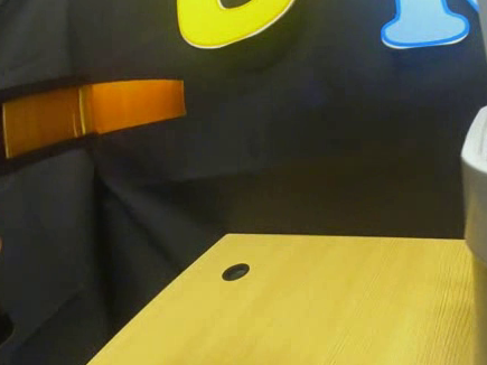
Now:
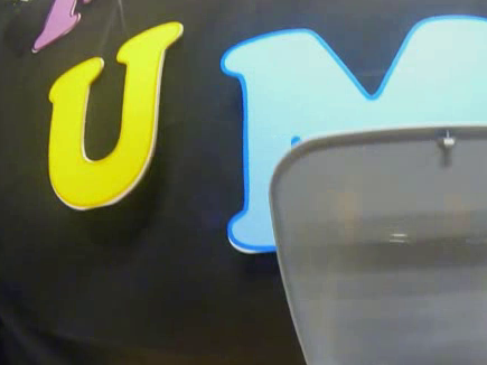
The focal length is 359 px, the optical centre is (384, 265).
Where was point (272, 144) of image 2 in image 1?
out of view
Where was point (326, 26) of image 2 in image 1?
out of view
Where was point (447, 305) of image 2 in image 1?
out of view
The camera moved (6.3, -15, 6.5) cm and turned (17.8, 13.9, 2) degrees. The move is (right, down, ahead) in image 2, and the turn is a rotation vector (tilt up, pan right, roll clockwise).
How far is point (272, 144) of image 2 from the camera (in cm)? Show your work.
Same point in image 1: out of view, so can't triangulate
Depth by eye ~ 36.4 cm
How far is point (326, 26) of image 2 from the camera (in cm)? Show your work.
Same point in image 1: out of view, so can't triangulate
Depth by eye ~ 33.1 cm
